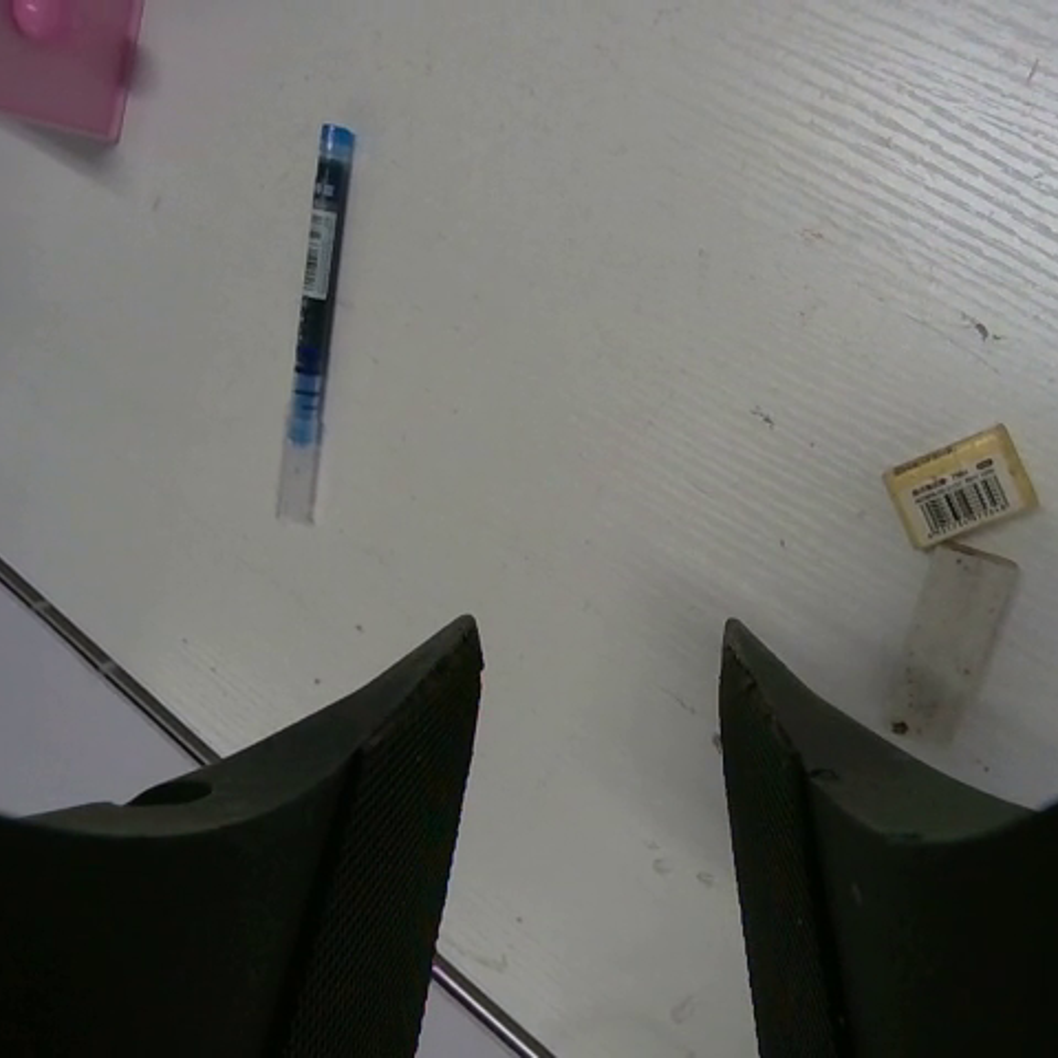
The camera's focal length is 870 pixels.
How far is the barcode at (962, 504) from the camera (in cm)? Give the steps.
Actual size ≈ 2.0 cm
Edge pixels: (924, 519), (1000, 490)
Size in pixels = √((1000 − 924)² + (519 − 490)²) = 81 px
Depth = focal length × actual size / size in pixels = 870 × 2.0 / 81 = 21.5 cm
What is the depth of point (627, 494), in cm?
27.3
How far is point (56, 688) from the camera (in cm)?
42.0
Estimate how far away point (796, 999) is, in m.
0.078
